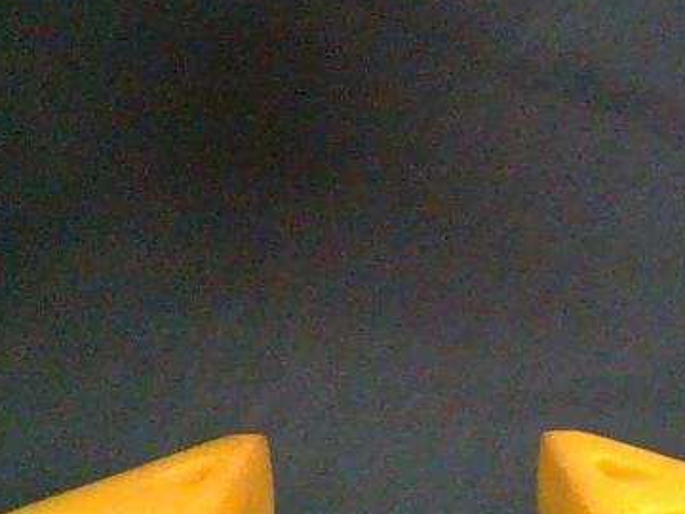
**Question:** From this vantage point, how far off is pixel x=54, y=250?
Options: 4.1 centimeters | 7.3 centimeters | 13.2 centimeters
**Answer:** 13.2 centimeters

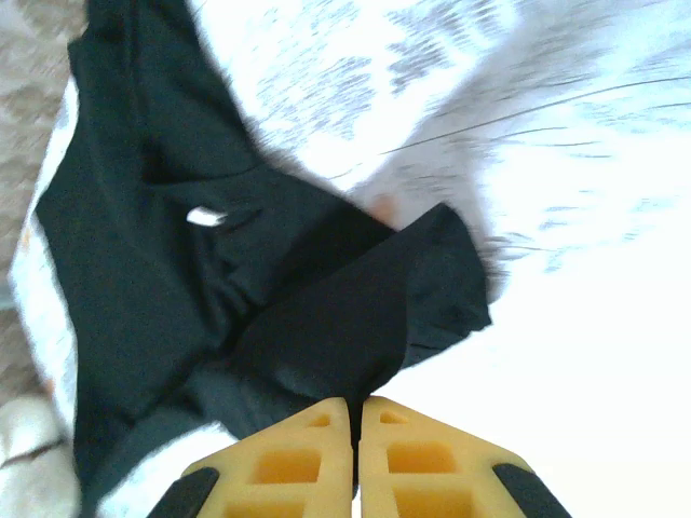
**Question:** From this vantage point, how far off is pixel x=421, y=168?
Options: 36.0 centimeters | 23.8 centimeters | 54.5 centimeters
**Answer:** 23.8 centimeters

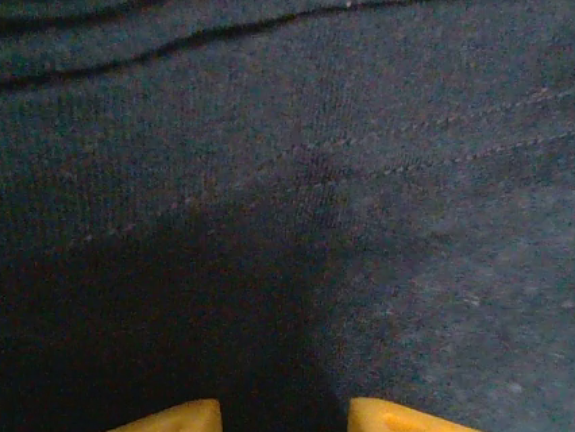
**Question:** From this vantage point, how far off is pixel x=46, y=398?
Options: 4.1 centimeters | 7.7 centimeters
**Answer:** 7.7 centimeters

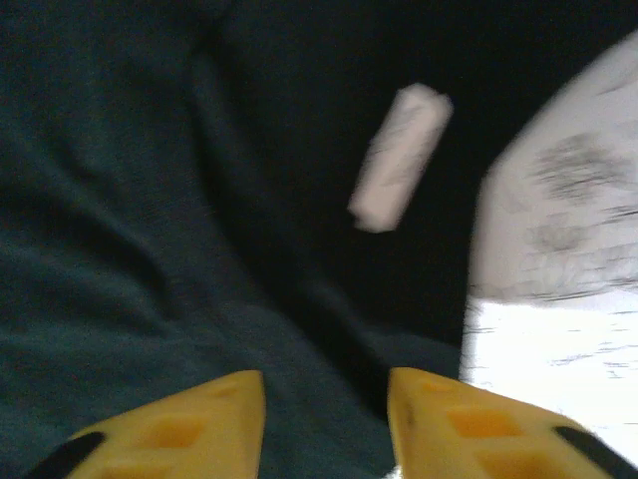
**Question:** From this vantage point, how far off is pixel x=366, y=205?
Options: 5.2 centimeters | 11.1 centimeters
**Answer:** 11.1 centimeters

